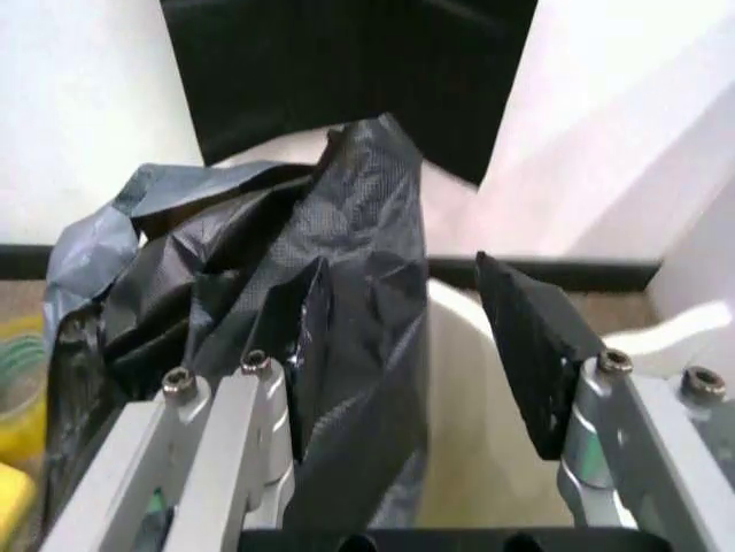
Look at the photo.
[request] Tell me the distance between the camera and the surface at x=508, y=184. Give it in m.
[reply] 0.459 m
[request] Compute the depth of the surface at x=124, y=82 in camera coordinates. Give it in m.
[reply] 0.374 m
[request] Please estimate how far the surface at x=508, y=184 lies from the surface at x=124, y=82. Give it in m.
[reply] 0.433 m
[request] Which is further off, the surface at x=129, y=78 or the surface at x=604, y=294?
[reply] The surface at x=604, y=294
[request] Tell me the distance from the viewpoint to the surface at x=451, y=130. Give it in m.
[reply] 0.355 m
